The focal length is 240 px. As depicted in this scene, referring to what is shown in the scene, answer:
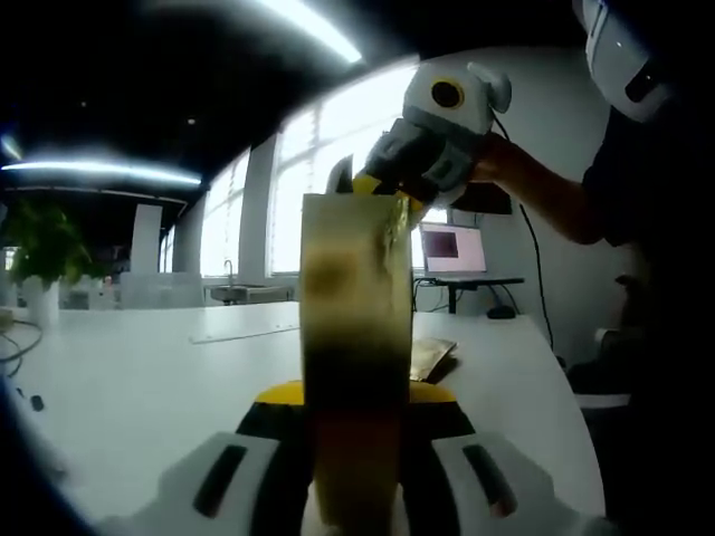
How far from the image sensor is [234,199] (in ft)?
9.963

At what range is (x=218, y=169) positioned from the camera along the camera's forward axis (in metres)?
3.546

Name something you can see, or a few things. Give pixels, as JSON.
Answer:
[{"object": "big white table", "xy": [145, 391]}]

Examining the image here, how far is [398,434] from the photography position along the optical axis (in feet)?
0.218

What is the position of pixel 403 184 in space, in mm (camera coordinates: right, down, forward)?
(32, -62, 158)

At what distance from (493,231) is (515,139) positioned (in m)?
0.632

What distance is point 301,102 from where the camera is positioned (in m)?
2.139

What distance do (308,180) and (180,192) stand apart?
14.252 ft

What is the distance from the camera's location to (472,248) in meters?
1.058

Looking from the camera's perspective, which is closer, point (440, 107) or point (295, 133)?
point (440, 107)

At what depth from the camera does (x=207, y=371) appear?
0.262m

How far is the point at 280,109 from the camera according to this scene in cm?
238.9

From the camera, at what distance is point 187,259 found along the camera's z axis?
421.4cm

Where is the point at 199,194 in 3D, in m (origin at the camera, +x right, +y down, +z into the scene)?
(-3.469, -1.677, 4.089)

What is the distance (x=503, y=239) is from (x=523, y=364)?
1067 millimetres

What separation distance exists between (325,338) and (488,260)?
1321 mm

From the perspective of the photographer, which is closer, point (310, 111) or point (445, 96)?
point (445, 96)

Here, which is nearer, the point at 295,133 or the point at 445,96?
the point at 445,96
